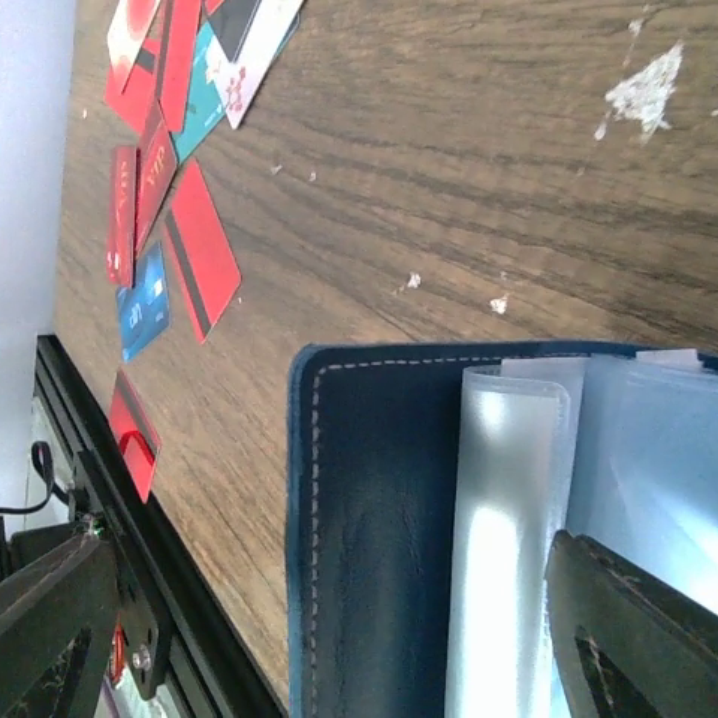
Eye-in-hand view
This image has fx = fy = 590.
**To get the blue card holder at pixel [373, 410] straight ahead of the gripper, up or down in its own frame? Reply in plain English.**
Go up.

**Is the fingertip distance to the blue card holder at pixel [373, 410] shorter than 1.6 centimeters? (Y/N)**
N

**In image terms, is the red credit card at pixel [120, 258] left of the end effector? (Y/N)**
Y

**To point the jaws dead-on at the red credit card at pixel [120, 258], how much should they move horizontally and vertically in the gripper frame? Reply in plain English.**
Move the gripper 14.4 centimeters to the left and 3.5 centimeters down.

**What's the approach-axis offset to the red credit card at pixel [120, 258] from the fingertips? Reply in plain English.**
31.7 centimeters from the fingertips.

